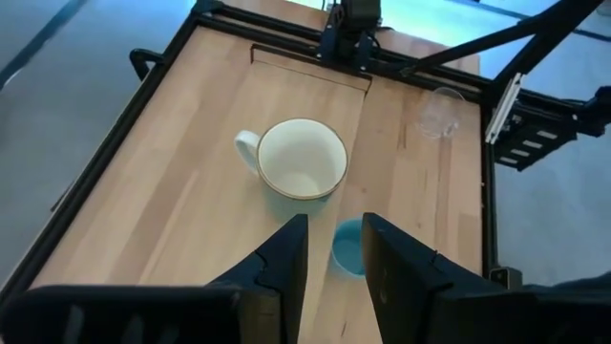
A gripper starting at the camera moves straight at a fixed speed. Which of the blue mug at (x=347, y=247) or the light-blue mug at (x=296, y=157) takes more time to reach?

the blue mug

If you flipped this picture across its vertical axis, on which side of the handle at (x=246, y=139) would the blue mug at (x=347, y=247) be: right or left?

left

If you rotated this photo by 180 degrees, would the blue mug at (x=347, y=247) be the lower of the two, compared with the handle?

no

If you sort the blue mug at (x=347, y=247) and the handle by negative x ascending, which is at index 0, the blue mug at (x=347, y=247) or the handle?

the blue mug

